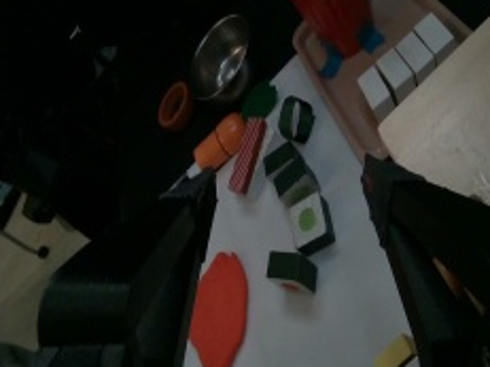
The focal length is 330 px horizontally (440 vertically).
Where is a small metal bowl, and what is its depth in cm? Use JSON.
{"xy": [219, 68], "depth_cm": 55.2}
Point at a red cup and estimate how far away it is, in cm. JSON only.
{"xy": [334, 1], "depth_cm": 35.2}
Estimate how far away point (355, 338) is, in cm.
29.1
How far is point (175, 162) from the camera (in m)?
0.55
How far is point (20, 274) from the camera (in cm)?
241.3
